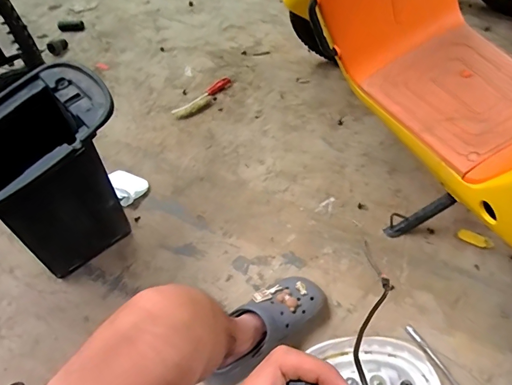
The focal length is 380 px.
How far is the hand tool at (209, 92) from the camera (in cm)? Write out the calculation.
Edges: (172, 114), (228, 77)
Real size parallel to the image plane ≈ 20.8 cm
Apparent size = √((228 − 172)² + (114 − 77)²) = 67 px
Distance = focal length × real size ÷ apparent size = 380 × 20.8 ÷ 67 = 118.0 cm
